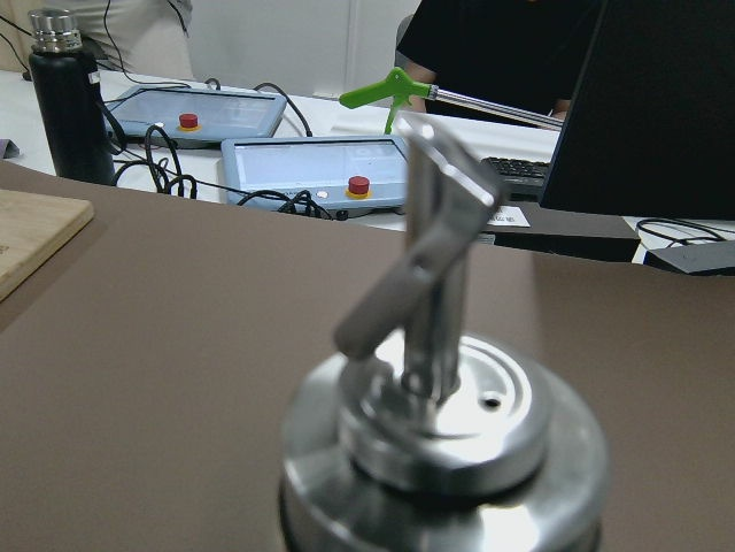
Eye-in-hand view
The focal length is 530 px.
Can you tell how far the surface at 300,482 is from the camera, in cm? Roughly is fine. 17
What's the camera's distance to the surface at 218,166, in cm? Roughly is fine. 83
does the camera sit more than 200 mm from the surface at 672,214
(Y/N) Y
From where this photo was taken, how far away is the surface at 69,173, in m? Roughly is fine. 0.68
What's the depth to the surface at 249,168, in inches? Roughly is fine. 30
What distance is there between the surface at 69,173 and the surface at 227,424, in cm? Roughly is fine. 53
